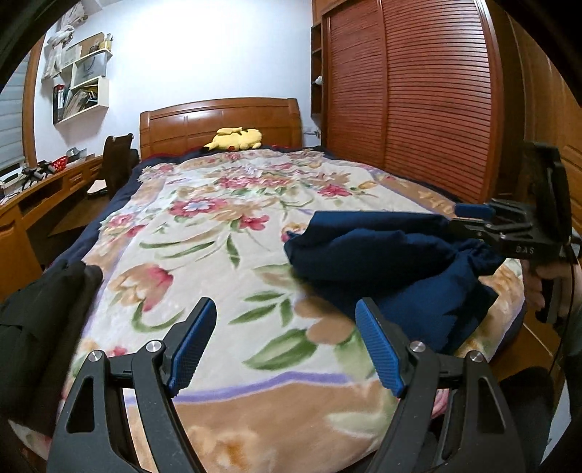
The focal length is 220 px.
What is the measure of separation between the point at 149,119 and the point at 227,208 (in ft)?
4.961

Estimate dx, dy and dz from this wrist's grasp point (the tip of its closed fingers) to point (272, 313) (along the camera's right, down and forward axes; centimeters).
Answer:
(-1.9, 7.0, 19.7)

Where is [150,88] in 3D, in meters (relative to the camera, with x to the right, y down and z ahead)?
(-1.165, -1.339, 1.324)

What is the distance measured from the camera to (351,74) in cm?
119.1

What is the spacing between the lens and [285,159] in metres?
1.447

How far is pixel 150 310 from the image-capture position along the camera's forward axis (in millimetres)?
318

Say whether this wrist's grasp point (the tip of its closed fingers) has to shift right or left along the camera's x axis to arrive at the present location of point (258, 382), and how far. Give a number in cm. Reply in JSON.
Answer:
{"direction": "left", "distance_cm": 3.1}

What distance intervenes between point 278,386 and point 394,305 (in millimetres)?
166

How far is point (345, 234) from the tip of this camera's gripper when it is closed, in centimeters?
16.2

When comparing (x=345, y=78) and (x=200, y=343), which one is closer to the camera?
(x=200, y=343)

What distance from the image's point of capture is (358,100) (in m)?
1.222

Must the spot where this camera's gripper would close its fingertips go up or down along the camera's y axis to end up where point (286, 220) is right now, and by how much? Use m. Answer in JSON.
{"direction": "up", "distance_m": 0.100}

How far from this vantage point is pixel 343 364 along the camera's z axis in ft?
0.783

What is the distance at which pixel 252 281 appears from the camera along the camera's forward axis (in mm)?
398

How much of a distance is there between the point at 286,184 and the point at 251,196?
19.2 centimetres

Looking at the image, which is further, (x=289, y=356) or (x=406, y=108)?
(x=406, y=108)

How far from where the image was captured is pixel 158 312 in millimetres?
317

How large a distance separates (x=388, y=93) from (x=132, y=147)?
1982mm

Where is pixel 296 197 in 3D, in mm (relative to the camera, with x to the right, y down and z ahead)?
(39, -166, 783)

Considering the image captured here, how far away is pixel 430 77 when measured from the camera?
0.670 metres

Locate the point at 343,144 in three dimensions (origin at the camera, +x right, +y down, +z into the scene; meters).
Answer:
(0.428, -0.739, 1.521)

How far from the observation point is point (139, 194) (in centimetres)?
93.0

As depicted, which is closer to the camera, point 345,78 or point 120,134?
point 345,78

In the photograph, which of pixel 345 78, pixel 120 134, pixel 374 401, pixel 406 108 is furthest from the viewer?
pixel 120 134

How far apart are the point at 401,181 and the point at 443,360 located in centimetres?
93.5

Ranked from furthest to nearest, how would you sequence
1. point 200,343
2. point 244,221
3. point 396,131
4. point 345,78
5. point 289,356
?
point 345,78 > point 396,131 > point 244,221 > point 289,356 > point 200,343

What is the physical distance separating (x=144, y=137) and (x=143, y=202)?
1.095m
